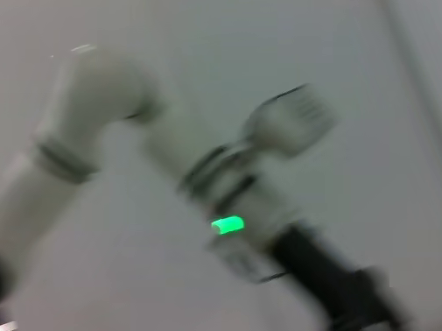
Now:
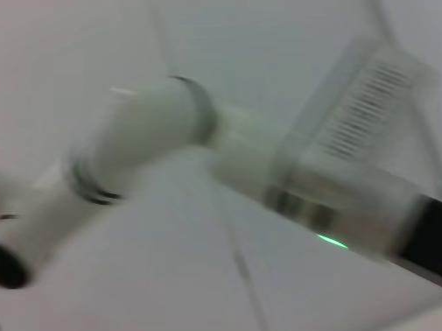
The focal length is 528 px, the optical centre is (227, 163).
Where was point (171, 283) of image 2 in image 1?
[173, 284]
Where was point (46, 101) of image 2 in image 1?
[52, 89]
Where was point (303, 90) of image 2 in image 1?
[320, 89]
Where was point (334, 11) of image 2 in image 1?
[357, 7]
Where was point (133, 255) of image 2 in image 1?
[135, 253]
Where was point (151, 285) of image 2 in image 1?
[152, 285]
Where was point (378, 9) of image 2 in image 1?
[404, 6]
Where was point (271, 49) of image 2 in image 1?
[289, 44]
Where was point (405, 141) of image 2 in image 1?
[427, 147]
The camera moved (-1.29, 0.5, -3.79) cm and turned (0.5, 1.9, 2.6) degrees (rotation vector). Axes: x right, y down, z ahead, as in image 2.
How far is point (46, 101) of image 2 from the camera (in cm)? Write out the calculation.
Same point in image 1: (52, 89)
Lens distortion: small
Corrected for the turn = (52, 89) rotated by (-0.5, -1.9, -2.6) degrees = (29, 101)
Disparity in x = 29 - 46 = -17 px
Pixels from centre = 29 - 227 = -198 px
Depth = (focal length * move right - pixels from centre * move ahead) / disparity = (528 * (-1.29) - (-198) * (-3.79)) / (-17) = (-681.12 - 750.42) / (-17) = -1431.54 / (-17) = 84.2 cm
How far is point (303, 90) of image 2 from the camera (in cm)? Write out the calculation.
Same point in image 1: (320, 89)
Lens distortion: small
Corrected for the turn = (320, 89) rotated by (-0.5, -1.9, -2.6) degrees = (299, 90)
Disparity in x = 299 - 303 = -4 px, too small to triangulate
Estimated depth ≈ 91.2 cm
